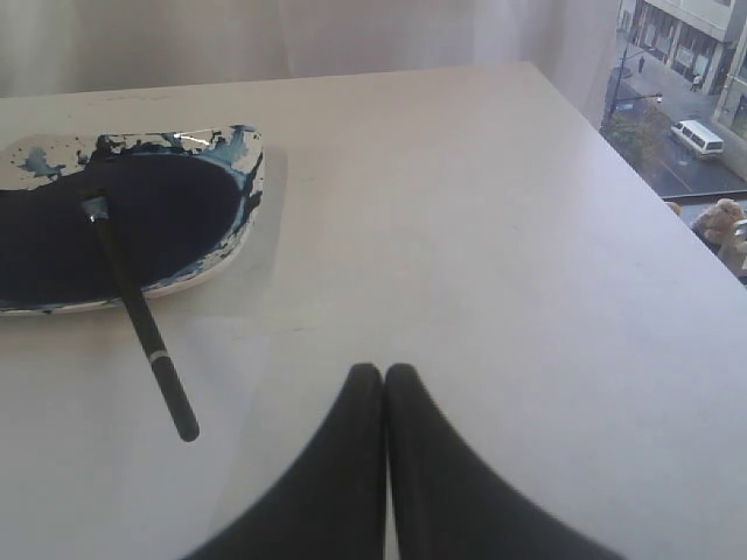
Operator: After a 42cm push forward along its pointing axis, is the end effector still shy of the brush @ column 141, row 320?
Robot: no
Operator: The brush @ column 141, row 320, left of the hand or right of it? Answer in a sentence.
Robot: To center on the brush @ column 141, row 320, the arm must translate left.
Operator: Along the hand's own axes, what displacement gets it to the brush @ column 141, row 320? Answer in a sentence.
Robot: In the gripper's own frame, the offset from the fingertips to the brush @ column 141, row 320 is 12.4cm to the left, 6.9cm down and 18.3cm forward.
